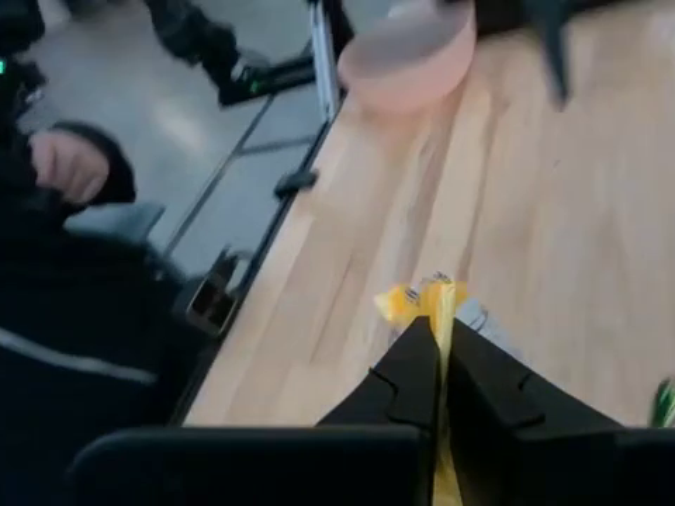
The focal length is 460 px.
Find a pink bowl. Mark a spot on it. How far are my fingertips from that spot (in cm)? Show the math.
Where the fingertips would meet: at (435, 332), depth: about 10.9 cm
Pink bowl: at (398, 72), depth: about 49.5 cm
Ahead = object depth - fingertip depth = 49.5 - 10.9 = 38.6 cm
Right of the fingertips: about -0.2 cm
Down from the fingertips: about -21.9 cm
Distance = sqrt(ahead^2 + right^2 + down^2) = sqrt(38.6^2 + (-0.2)^2 + (-21.9)^2) = 44.4 cm
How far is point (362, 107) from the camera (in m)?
0.611
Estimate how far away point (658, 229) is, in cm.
32.1
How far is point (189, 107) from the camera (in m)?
3.189
